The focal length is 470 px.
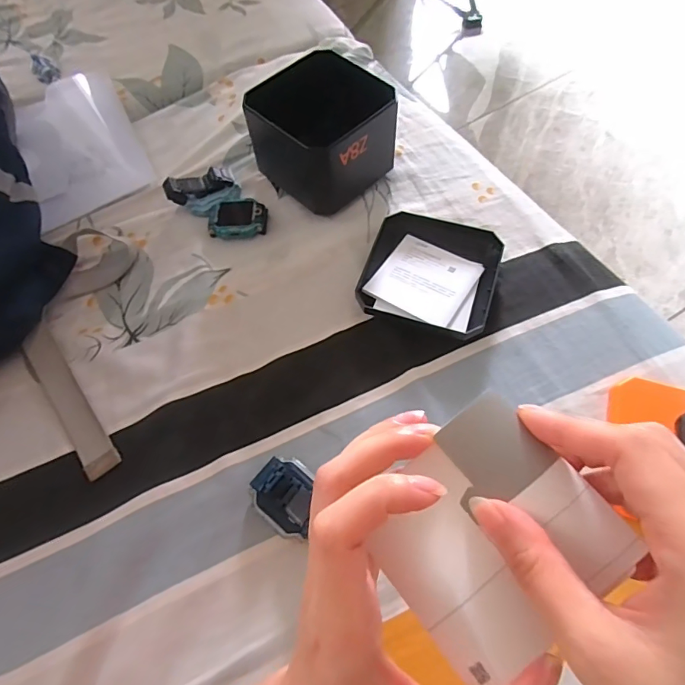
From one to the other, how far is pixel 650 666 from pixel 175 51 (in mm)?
721

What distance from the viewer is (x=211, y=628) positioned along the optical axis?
299 millimetres

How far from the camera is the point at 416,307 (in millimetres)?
377

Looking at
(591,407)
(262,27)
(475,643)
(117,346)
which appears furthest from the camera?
(262,27)

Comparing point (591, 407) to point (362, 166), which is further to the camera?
point (362, 166)

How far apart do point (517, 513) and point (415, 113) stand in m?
0.472

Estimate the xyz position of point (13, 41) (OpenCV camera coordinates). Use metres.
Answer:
(-0.438, -0.401, 0.619)

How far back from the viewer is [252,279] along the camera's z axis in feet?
1.374

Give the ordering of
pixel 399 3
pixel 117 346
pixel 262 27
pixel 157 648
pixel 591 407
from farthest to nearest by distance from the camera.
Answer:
pixel 399 3 > pixel 262 27 > pixel 117 346 > pixel 591 407 > pixel 157 648

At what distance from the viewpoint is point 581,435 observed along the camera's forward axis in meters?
0.162

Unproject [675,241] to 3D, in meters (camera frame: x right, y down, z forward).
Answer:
(0.636, -0.193, 0.889)

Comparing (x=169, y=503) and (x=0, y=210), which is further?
(x=0, y=210)

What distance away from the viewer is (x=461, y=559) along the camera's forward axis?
177 millimetres

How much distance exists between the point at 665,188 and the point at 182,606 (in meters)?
1.112

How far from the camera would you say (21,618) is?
30.6 cm

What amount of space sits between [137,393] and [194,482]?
9.1cm

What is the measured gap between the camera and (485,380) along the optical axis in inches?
14.06

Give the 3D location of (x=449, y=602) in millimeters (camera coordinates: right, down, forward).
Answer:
(40, 97, 173)

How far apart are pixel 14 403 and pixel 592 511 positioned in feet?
1.329

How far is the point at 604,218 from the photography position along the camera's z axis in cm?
92.3

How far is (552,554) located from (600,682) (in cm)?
3.5

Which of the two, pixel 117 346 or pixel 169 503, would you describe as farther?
pixel 117 346

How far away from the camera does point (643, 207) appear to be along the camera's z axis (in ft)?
3.037
